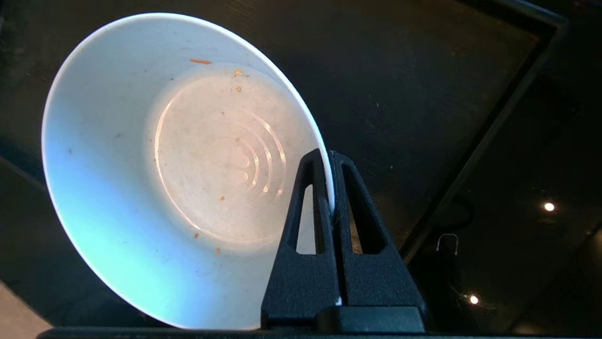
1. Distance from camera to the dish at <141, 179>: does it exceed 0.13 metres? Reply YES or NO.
YES
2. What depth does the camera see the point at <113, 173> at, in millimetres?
158
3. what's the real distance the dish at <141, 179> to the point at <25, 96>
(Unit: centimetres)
16.3
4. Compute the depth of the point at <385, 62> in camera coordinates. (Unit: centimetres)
17.8
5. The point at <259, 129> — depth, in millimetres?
164
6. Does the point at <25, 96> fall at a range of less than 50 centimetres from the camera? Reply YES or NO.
YES
